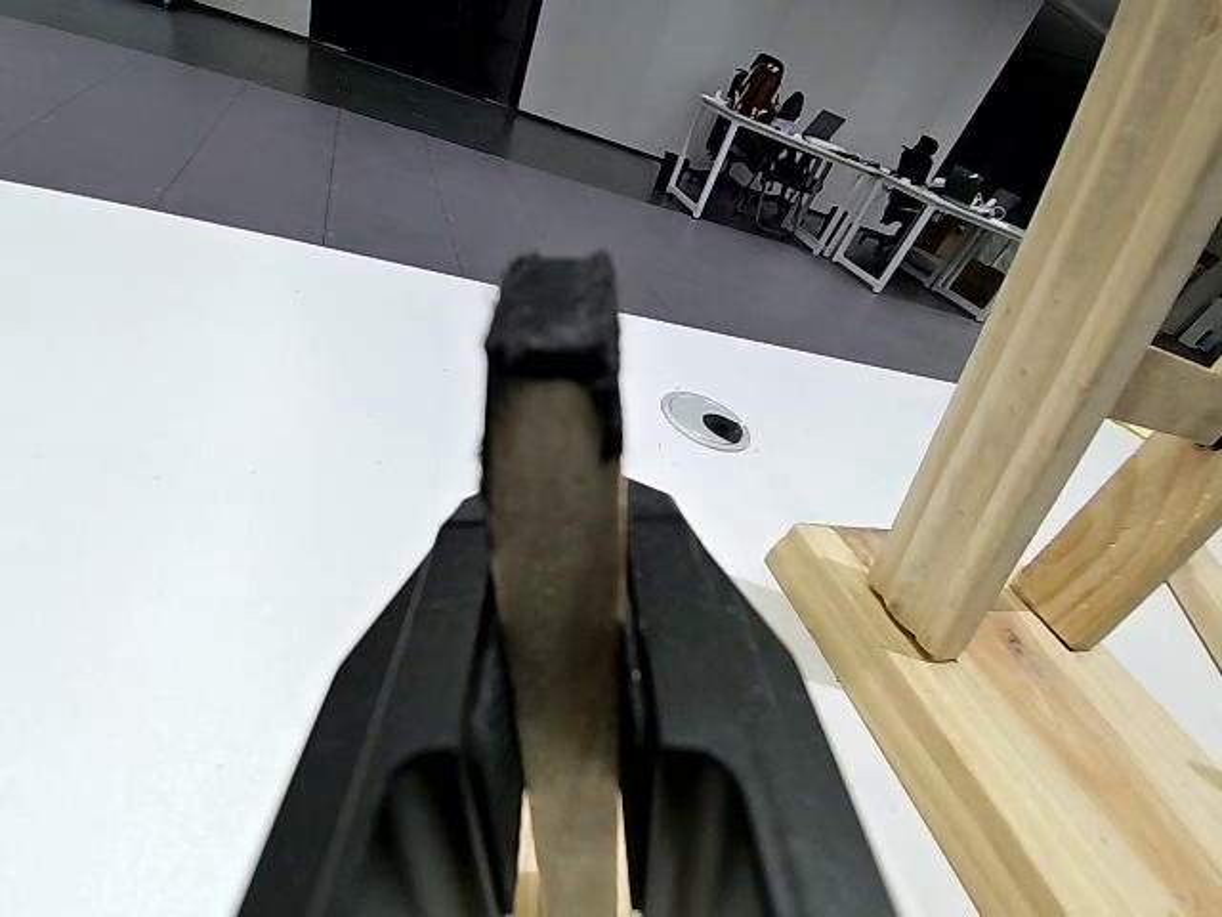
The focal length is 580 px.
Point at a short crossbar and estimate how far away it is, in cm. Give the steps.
Position in the image: (556, 575)
Edge pixels: (493, 583), (625, 583)
Span in pixels = 625 − 493 = 132 px
Actual span ≈ 1.4 cm
Depth = focal length × actual span / span in pixels = 580 × 1.4 / 132 = 6.2 cm
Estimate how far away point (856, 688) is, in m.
0.22
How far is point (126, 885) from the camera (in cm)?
12.0
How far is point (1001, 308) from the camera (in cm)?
18.1
